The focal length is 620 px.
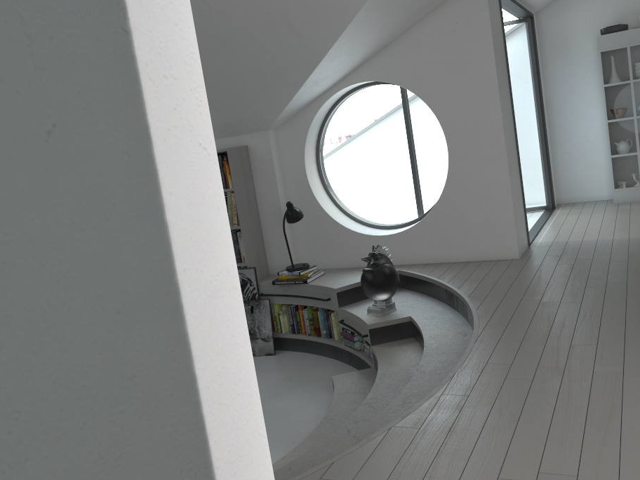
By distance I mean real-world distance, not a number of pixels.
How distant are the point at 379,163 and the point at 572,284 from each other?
21991 mm

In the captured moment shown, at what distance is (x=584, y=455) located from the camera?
2309 millimetres

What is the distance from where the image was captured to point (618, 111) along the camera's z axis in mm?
26697

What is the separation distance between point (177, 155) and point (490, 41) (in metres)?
4.76

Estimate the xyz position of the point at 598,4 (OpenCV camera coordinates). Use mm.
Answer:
(3373, -2845, 7375)

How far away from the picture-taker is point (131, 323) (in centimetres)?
89

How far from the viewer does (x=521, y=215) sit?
5738 millimetres

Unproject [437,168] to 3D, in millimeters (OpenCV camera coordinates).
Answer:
(8015, -4906, 42153)

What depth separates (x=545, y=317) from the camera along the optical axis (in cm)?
385

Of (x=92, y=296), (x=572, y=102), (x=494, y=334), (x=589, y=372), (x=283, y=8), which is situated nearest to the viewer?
(x=92, y=296)

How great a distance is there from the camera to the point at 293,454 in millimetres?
3760

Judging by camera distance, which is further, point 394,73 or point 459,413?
point 394,73

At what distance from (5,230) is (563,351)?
3.09m

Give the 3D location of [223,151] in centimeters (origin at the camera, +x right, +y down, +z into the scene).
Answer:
(-100, -91, 640)

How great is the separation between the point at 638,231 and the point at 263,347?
3.71m

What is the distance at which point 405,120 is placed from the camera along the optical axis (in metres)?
23.2

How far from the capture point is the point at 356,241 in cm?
614

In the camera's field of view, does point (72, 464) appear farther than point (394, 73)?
No

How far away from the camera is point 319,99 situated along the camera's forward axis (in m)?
6.00

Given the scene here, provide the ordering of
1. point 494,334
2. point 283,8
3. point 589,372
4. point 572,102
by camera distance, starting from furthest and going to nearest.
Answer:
point 572,102 > point 283,8 > point 494,334 > point 589,372

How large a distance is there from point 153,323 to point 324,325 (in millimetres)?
4939

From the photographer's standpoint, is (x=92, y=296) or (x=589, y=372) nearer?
(x=92, y=296)

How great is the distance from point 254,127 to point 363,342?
2.41m
